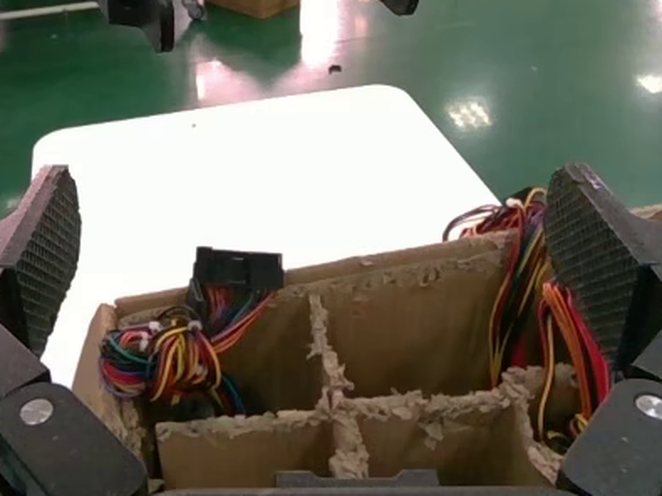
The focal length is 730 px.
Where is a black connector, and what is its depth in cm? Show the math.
Pixel: (223, 268)
Edges: (193, 265), (283, 273)
Size in pixels = √((283 - 193)² + (273 - 265)²) = 90 px
Real size ≈ 5.1 cm
Distance from the camera = focal length × real size / size in pixels = 730 × 5.1 / 90 = 41.4 cm
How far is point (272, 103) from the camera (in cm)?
114.5
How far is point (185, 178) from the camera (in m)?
0.982
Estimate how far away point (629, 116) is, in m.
2.512
